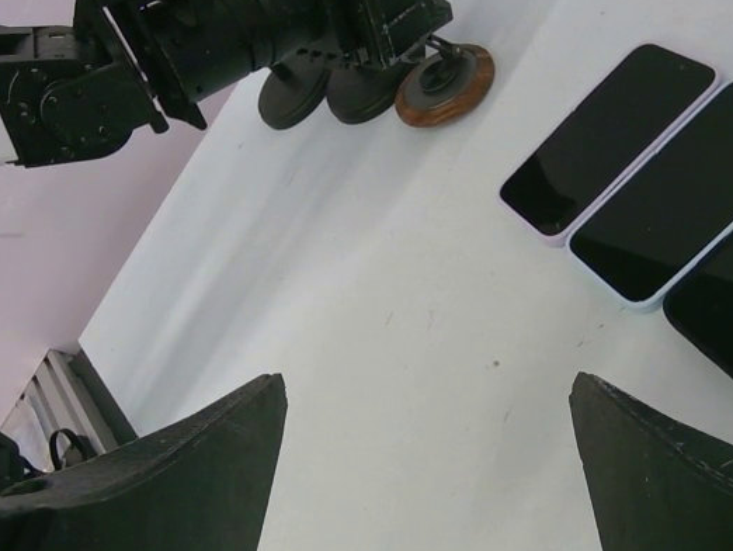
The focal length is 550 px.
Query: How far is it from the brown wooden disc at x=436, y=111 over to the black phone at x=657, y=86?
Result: 18.5 centimetres.
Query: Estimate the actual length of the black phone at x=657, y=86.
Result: 14.7 centimetres.
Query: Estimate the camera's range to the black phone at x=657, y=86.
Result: 36.1 centimetres.
